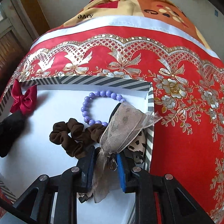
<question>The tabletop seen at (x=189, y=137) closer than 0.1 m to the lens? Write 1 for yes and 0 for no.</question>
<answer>0</answer>
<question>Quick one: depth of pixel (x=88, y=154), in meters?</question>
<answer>Pixel (x=88, y=154) sits about 0.092 m away.</answer>
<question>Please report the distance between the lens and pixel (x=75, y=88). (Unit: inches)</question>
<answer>Roughly 6.9 in from the viewpoint.</answer>
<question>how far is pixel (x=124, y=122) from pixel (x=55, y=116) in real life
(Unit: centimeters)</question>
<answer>Roughly 12.3 cm in a straight line.</answer>
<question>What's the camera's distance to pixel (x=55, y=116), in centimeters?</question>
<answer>Depth: 16.0 cm.</answer>
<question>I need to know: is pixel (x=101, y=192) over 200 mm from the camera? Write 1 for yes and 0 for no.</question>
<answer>0</answer>
